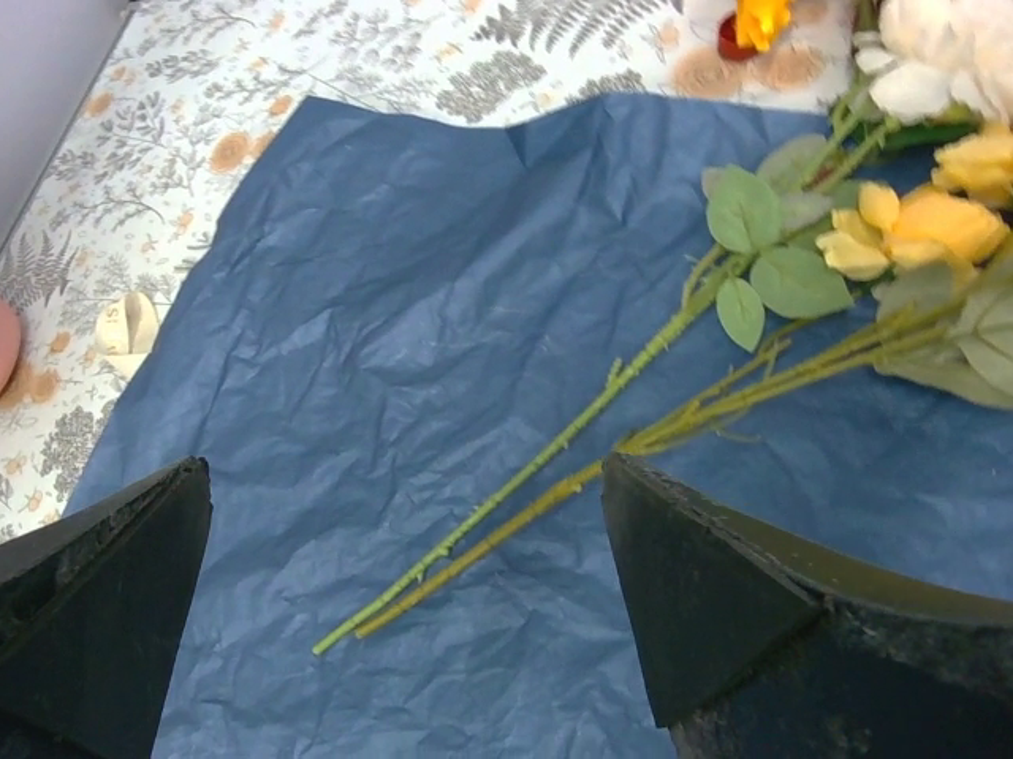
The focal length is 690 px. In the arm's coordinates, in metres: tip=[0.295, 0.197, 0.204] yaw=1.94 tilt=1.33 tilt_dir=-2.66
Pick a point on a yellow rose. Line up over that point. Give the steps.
Yellow rose: pixel (926, 228)
Going straight down, the gripper lands at: (600, 588)
Gap right in the picture ~ 0.153 m
Gap up in the picture ~ 0.126 m
Picture right, in the arm's axes = (cos(yaw), sin(yaw)) = (cos(1.94), sin(1.94)) = (-0.361, 0.933)
Picture up, in the arm's axes = (-sin(yaw), cos(yaw)) = (-0.933, -0.361)
Move = gap right * picture right + gap up * picture up = 0.153 * (-0.361, 0.933) + 0.126 * (-0.933, -0.361) = (-0.173, 0.097) m
New position = tip + move = (0.295, 0.197) + (-0.173, 0.097) = (0.122, 0.294) m
Distance to move = sqrt((-0.173)**2 + 0.097**2) = 0.198 m
Already lined up (within 0.02 m)? 0.198 >= 0.02, so no
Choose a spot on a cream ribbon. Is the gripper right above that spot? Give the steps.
Cream ribbon: pixel (128, 320)
Going straight down, the gripper lands at: (600, 588)
Gap right in the picture ~ -0.324 m
Gap up in the picture ~ 0.218 m
Picture right, in the arm's axes = (cos(yaw), sin(yaw)) = (cos(1.94), sin(1.94)) = (-0.361, 0.933)
Picture up, in the arm's axes = (-sin(yaw), cos(yaw)) = (-0.933, -0.361)
Move = gap right * picture right + gap up * picture up = -0.324 * (-0.361, 0.933) + 0.218 * (-0.933, -0.361) = (-0.086, -0.381) m
New position = tip + move = (0.295, 0.197) + (-0.086, -0.381) = (0.209, -0.184) m
Distance to move = sqrt((-0.086)**2 + (-0.381)**2) = 0.391 m
Lined up (within 0.02 m)? 0.391 >= 0.02, so no
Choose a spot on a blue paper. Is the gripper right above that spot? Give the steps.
Blue paper: pixel (437, 272)
Going straight down, the gripper lands at: (600, 588)
Gap right in the picture ~ -0.068 m
Gap up in the picture ~ 0.180 m
Picture right, in the arm's axes = (cos(yaw), sin(yaw)) = (cos(1.94), sin(1.94)) = (-0.361, 0.933)
Picture up, in the arm's axes = (-sin(yaw), cos(yaw)) = (-0.933, -0.361)
Move = gap right * picture right + gap up * picture up = -0.068 * (-0.361, 0.933) + 0.180 * (-0.933, -0.361) = (-0.143, -0.128) m
New position = tip + move = (0.295, 0.197) + (-0.143, -0.128) = (0.152, 0.069) m
Distance to move = sqrt((-0.143)**2 + (-0.128)**2) = 0.192 m
Lined up (within 0.02 m)? 0.192 >= 0.02, so no
